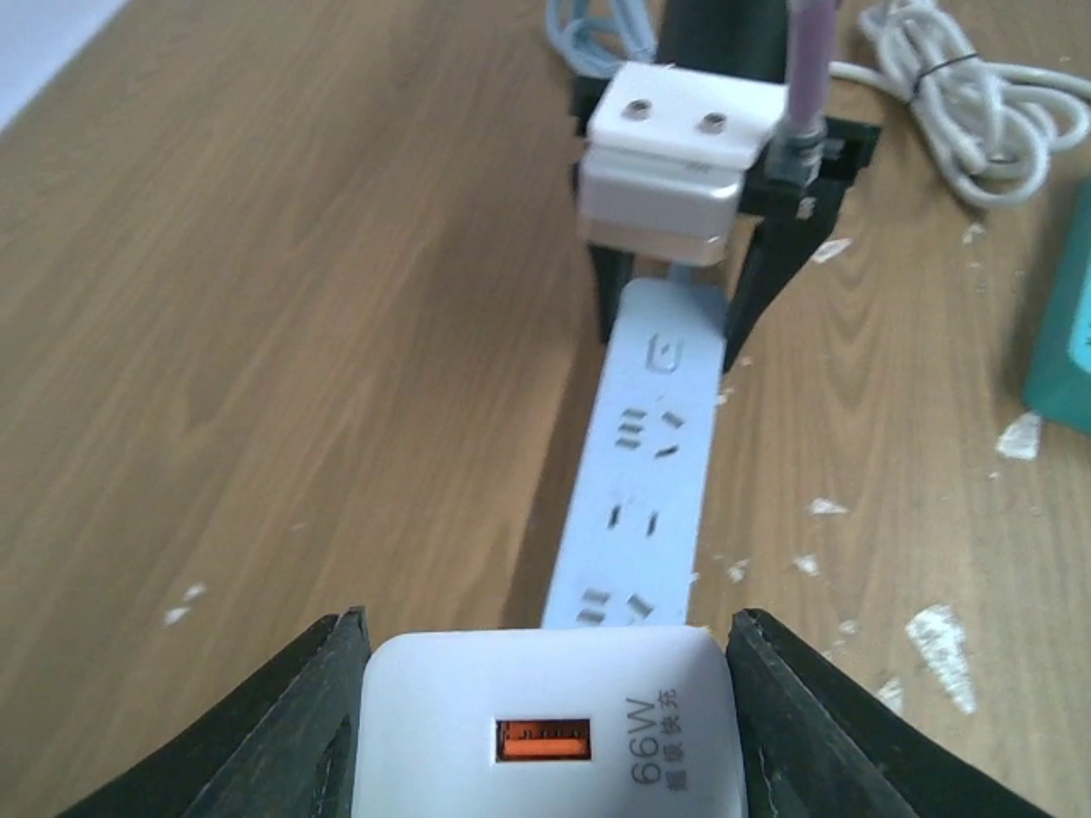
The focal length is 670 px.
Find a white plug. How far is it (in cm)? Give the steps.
Position in the image: (597, 723)
Opposite edges: (360, 721), (735, 721)
Apparent size = 735 - 360 = 375 px
Real size: about 4.8 cm
Depth = focal length * real size / apparent size = 670 * 4.8 / 375 = 8.6 cm
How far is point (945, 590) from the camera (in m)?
0.234
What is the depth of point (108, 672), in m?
0.238
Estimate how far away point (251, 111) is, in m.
0.407
